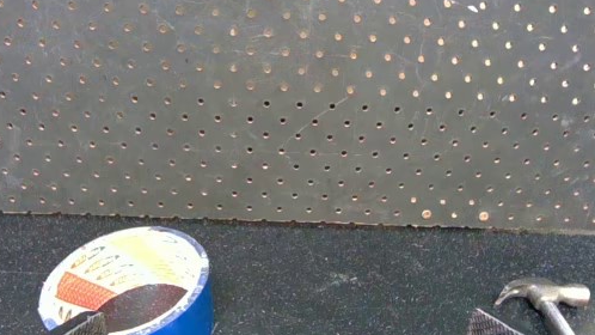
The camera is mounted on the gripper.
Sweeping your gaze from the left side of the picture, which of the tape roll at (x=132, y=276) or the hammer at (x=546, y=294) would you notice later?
the hammer
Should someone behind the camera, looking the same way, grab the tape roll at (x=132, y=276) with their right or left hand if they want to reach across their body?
right
